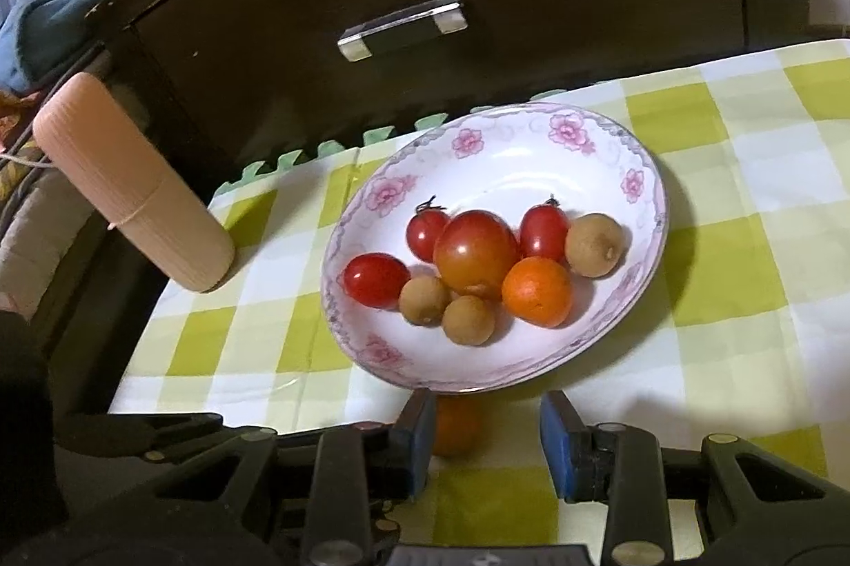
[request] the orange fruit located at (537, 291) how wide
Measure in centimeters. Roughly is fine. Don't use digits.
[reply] three centimetres
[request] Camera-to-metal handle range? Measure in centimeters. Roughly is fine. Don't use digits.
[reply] thirty centimetres
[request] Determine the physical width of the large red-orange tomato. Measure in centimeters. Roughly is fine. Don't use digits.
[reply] four centimetres
